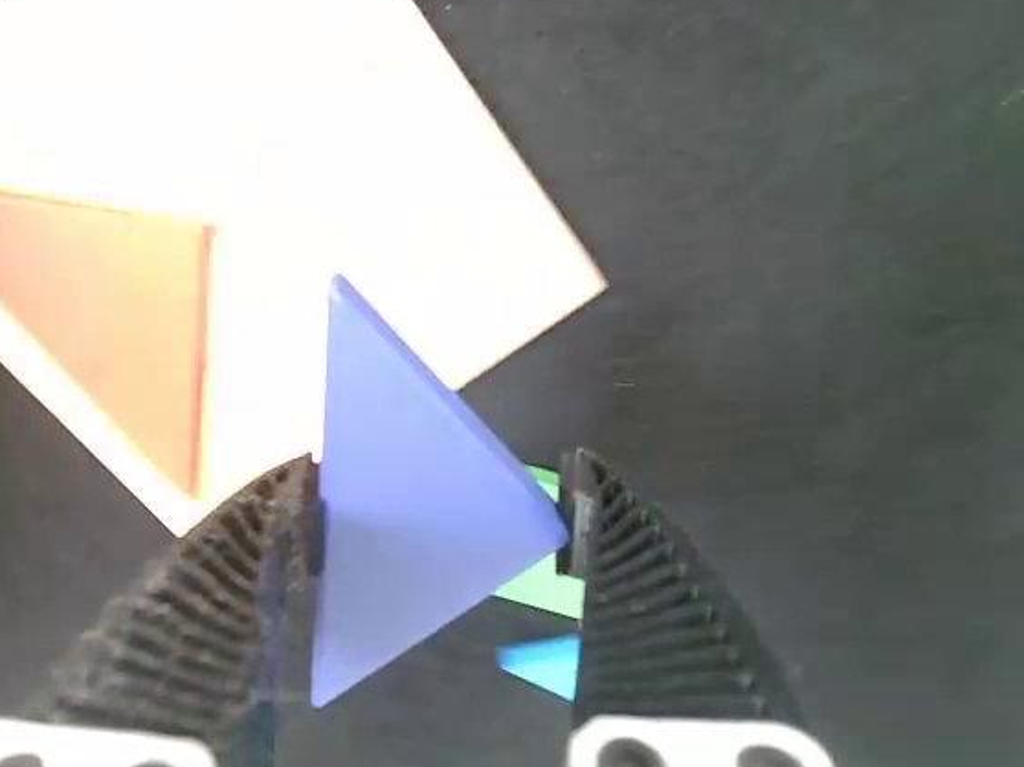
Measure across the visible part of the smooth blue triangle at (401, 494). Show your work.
Physical span ≈ 3.3 cm
Endpoints: (321, 491), (548, 500)
Apparent span = √((548 − 321)² + (500 − 491)²) = 227 px
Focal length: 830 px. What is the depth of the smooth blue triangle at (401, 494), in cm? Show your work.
Depth = focal length × physical span / apparent span = 830 × 3.3 / 227 = 12.1 cm
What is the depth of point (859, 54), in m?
0.181
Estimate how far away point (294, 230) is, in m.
0.188
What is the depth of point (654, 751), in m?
0.075
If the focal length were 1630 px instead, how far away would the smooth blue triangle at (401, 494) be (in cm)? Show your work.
Depth = focal length × physical span / apparent span = 1630 × 3.3 / 227 = 23.7 cm
